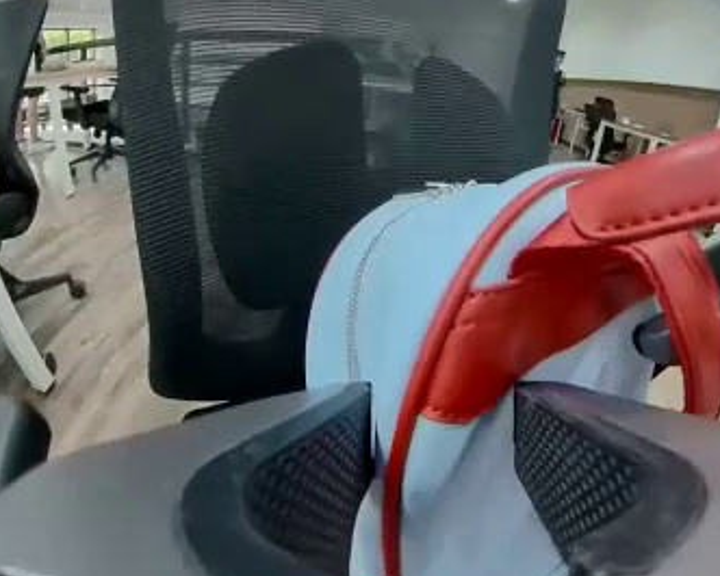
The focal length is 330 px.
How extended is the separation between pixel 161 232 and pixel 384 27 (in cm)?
27.6

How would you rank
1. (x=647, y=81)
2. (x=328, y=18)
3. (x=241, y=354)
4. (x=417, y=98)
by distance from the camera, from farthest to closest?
(x=647, y=81)
(x=241, y=354)
(x=417, y=98)
(x=328, y=18)

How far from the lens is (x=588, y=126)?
336.7cm

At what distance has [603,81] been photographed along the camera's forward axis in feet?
10.768

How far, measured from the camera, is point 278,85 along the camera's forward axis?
25.8 centimetres

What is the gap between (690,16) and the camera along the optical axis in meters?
1.506

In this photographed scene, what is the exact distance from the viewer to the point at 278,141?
27.8 centimetres

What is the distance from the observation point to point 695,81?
172.1 centimetres

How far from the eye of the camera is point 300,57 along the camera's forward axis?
0.825ft

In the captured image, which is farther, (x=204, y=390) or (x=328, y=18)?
(x=204, y=390)

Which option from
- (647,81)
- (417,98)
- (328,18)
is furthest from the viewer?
(647,81)

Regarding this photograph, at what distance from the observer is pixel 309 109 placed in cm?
27.3

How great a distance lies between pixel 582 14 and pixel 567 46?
0.653 metres

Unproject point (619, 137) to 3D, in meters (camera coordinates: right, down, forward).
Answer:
(3.550, -2.052, 3.276)

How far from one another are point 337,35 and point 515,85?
0.212 m

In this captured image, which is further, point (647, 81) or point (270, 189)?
point (647, 81)

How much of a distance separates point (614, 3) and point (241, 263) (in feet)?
18.798

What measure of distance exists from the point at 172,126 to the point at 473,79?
299mm

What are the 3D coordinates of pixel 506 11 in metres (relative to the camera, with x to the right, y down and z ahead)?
(0.149, -0.315, 0.263)

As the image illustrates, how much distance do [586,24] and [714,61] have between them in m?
2.649

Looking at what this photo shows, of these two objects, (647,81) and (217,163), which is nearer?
(217,163)

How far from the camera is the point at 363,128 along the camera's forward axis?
0.293m

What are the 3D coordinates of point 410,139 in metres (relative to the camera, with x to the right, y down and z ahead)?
(0.047, -0.150, 0.308)
